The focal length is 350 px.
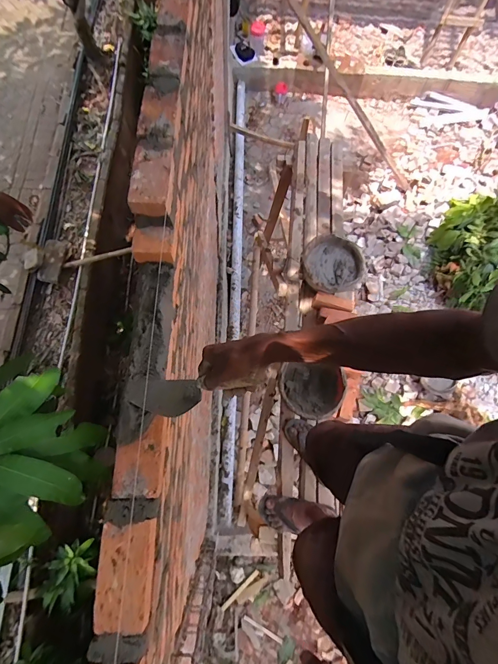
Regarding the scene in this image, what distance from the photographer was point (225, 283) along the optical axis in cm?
277.2

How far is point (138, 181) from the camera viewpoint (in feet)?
2.27

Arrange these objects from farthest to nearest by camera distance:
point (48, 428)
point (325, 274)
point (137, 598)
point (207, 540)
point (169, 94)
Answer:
point (207, 540) → point (325, 274) → point (169, 94) → point (48, 428) → point (137, 598)

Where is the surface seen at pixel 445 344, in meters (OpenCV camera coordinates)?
(0.218, 0.014, 0.386)

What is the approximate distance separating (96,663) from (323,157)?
184.6cm

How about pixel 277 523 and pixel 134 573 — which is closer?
pixel 134 573

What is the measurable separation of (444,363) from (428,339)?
33mm

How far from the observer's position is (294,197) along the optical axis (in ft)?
5.40

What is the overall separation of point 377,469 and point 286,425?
0.83 meters

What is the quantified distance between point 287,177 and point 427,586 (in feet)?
6.03

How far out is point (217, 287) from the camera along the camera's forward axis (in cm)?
258.4

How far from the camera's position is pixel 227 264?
292.8 cm

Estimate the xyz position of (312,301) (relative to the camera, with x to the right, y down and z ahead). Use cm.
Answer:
(26.7, -12.8, 145.2)

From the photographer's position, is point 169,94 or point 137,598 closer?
point 137,598

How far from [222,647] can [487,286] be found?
289.1 cm

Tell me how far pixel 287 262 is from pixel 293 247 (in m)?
0.07

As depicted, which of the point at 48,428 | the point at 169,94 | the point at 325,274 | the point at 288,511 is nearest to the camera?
the point at 48,428

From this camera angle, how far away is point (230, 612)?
2.15 m

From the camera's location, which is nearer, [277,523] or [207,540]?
[277,523]

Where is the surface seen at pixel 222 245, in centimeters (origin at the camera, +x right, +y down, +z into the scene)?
(-21.9, -71.2, 283.6)

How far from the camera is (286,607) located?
2.12 m

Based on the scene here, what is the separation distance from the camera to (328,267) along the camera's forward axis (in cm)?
138.5

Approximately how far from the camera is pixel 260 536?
3.936 ft
